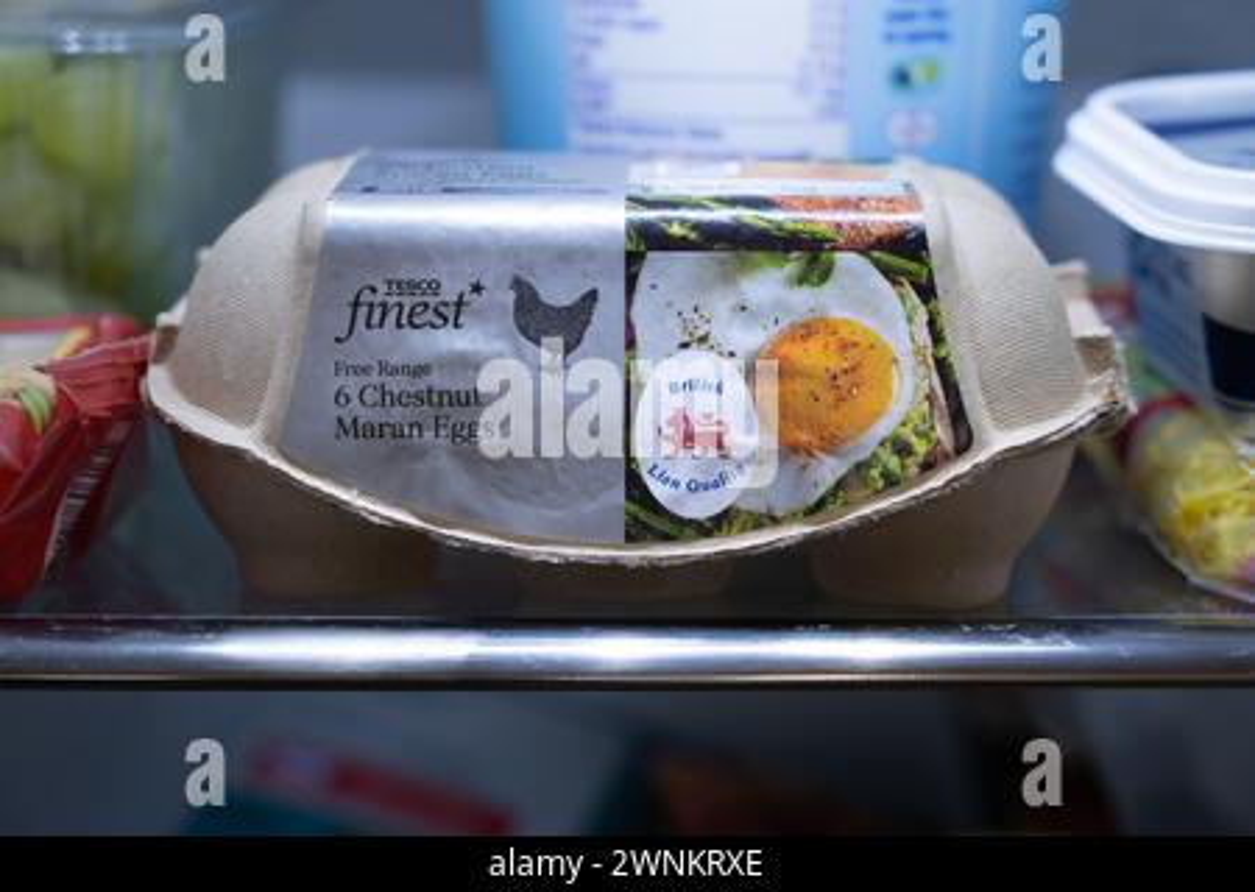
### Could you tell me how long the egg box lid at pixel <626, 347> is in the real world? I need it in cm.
15.3 cm

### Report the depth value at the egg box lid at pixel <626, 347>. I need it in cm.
40.7 cm

